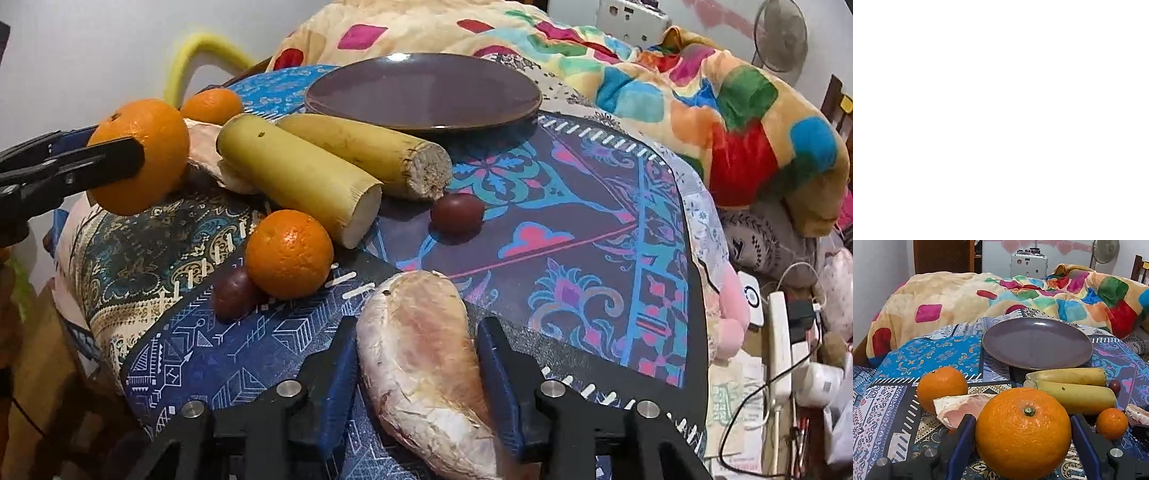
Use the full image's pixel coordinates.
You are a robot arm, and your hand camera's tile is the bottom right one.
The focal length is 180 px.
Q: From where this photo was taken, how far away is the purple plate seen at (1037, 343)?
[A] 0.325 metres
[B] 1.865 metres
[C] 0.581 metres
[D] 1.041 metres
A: A
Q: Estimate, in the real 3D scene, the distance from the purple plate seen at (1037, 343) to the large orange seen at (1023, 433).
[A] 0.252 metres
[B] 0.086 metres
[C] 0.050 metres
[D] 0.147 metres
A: A
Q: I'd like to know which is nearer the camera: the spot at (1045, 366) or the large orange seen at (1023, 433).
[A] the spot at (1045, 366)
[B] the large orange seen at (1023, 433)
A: B
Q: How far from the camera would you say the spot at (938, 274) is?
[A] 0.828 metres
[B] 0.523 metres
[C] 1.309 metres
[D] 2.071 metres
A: A
